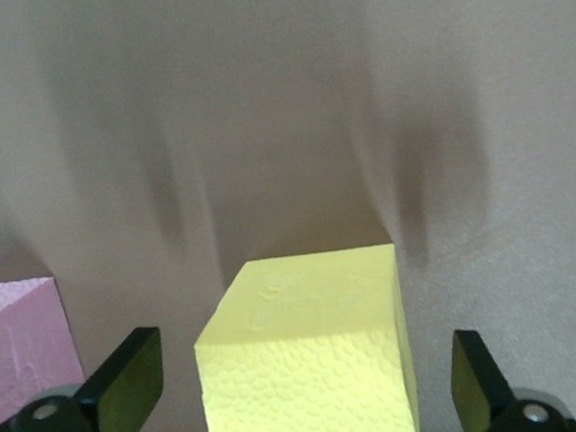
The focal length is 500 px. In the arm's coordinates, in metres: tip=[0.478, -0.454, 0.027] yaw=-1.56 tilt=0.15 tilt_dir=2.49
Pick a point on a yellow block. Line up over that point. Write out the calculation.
Yellow block: at (309, 363)
Where the gripper would land: (306, 357)
Offset right in the image ~ 0.005 m
Offset up in the image ~ 0.017 m
Image right, in the arm's axes = (cos(yaw), sin(yaw)) = (cos(-1.56), sin(-1.56)) = (0.011, -1.000)
Image up, in the arm's axes = (-sin(yaw), cos(yaw)) = (1.000, 0.011)
Move = offset right * image right + offset up * image up = 0.005 * (0.011, -1.000) + 0.017 * (1.000, 0.011) = (0.017, -0.005) m
New position = tip + move = (0.478, -0.454) + (0.017, -0.005) = (0.495, -0.459) m
Length of the move = sqrt(0.017**2 + (-0.005)**2) = 0.018 m
Lined up to begin with (within 0.02 m)? 0.018 < 0.02, so yes
